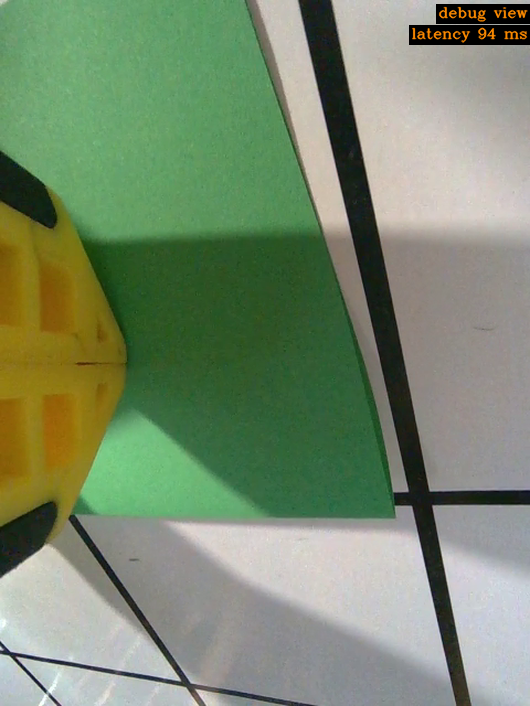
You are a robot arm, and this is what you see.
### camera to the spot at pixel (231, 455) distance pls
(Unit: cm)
approximately 9.6 centimeters

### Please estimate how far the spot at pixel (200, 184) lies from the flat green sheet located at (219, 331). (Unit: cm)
approximately 2.6 centimeters

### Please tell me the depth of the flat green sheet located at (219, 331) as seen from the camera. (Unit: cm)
approximately 8.1 centimeters

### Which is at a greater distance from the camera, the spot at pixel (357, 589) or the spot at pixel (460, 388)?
the spot at pixel (357, 589)

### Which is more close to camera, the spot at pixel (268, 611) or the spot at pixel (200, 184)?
the spot at pixel (200, 184)

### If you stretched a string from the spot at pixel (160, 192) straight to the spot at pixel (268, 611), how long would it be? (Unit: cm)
approximately 11.7 centimeters

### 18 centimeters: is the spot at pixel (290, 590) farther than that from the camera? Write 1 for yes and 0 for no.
0

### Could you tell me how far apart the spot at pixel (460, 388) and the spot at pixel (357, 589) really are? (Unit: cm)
approximately 6.5 centimeters

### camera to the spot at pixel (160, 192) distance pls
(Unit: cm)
approximately 7.1 centimeters

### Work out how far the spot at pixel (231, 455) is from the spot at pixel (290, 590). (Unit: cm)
approximately 5.0 centimeters

